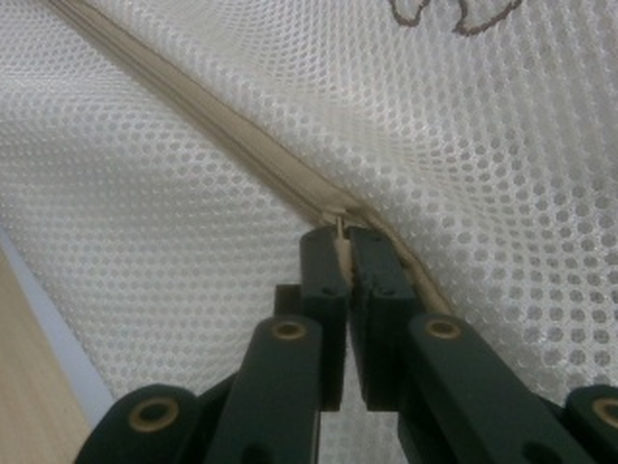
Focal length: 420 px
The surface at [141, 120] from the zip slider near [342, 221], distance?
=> 0.075 m.
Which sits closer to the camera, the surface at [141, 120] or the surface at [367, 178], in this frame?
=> The surface at [367, 178].
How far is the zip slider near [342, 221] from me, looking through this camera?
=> 0.099 m.
